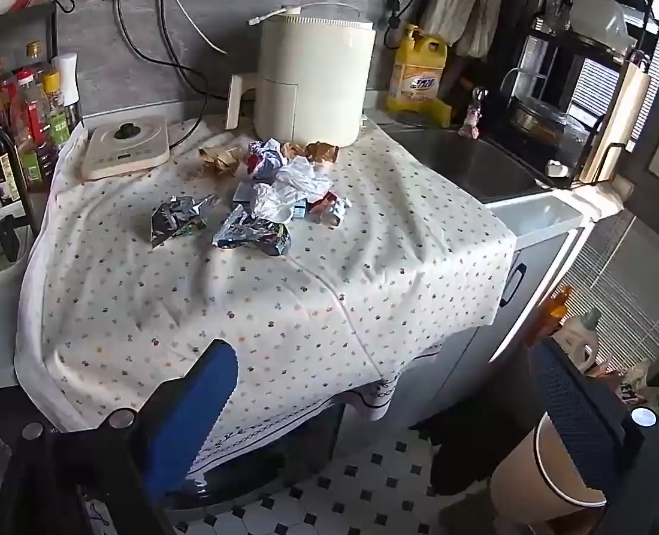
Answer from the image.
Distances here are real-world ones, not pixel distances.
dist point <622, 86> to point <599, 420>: 0.772 m
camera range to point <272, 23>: 0.520 m
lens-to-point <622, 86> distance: 0.492 m
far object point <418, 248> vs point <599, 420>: Point <418, 248>
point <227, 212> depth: 0.503 m
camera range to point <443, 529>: 0.937 m
